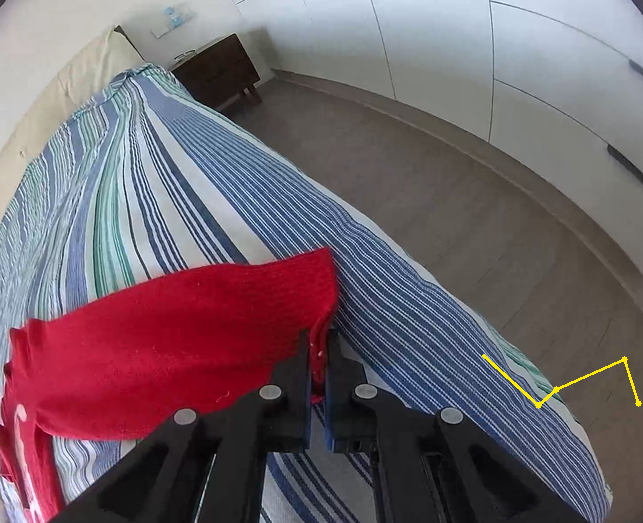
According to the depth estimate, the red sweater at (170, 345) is 0.126 meters from the camera.
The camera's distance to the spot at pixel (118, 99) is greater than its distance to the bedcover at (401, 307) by 0.712 meters.
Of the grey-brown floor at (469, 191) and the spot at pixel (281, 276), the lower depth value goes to the spot at pixel (281, 276).
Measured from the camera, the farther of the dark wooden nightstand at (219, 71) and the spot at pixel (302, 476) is the dark wooden nightstand at (219, 71).
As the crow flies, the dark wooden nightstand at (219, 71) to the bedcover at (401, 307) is 1.489 meters.
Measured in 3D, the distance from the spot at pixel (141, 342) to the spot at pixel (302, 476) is 0.113 meters.
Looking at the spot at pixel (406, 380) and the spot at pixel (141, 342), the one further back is the spot at pixel (141, 342).
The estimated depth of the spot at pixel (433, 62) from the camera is 0.593 meters.
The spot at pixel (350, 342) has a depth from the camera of 0.115 meters.
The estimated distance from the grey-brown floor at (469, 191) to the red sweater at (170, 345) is 0.790 meters.
